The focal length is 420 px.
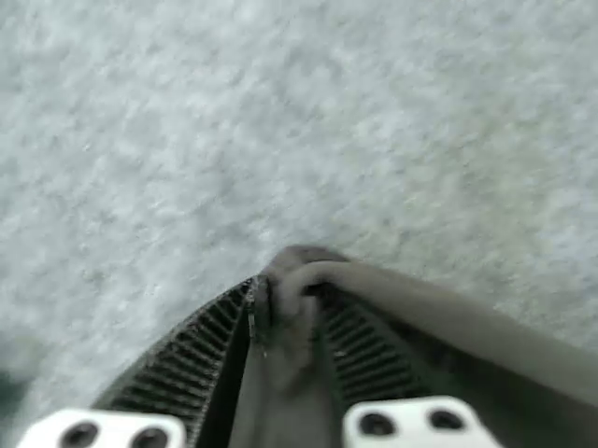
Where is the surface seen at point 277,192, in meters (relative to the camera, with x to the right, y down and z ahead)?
(-0.004, -0.009, 0.146)

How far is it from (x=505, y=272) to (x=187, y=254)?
0.111m

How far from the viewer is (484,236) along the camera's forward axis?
151 mm

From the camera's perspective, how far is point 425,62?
0.157m

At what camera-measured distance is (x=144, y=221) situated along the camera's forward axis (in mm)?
141

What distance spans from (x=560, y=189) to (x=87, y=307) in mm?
169

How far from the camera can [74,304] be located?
0.446ft

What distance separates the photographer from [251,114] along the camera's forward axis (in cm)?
14.9

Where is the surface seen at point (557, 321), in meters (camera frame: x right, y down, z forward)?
(0.095, 0.036, 0.150)

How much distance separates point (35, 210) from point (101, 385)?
0.060 metres

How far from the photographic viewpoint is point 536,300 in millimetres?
150

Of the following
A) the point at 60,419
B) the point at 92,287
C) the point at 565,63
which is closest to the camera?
the point at 60,419

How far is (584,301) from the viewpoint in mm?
151

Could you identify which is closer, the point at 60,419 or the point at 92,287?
the point at 60,419

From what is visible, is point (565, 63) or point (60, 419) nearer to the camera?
point (60, 419)

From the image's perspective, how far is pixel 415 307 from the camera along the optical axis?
0.423 feet

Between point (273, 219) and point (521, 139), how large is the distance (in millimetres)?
96

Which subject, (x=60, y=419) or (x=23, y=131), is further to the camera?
(x=23, y=131)

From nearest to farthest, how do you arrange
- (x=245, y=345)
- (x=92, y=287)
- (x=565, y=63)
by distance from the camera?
(x=245, y=345)
(x=92, y=287)
(x=565, y=63)

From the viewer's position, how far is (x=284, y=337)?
13.1 cm

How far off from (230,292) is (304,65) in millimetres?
86

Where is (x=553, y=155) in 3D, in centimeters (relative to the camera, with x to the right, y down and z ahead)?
(9.8, -2.3, 15.7)

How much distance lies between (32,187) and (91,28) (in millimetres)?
58
